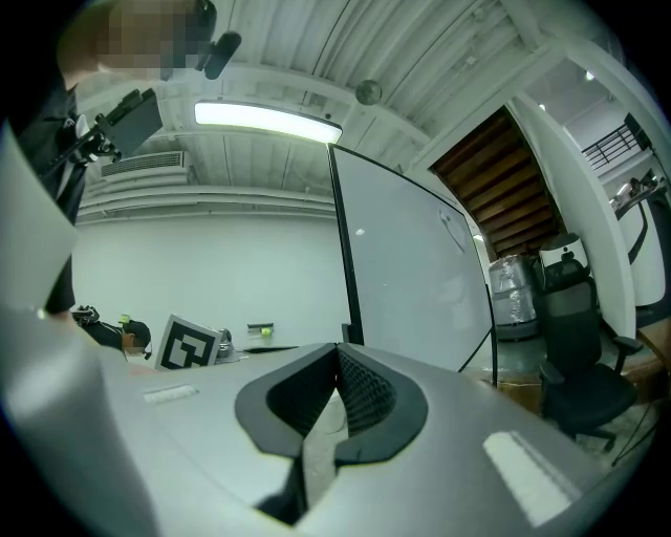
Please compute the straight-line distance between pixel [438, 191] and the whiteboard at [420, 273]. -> Somewhere around 7.5 feet.
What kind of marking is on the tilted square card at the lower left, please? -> A black and white fiducial-style pattern
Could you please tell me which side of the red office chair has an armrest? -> The office chair is black, not red, and it has armrests on both sides.
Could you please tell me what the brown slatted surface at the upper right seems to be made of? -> Wood
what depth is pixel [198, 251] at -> Its depth is about 5.4 feet.
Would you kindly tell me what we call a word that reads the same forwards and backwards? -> A palindrome
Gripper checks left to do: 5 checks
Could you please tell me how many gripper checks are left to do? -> There are 5 checks left to do.
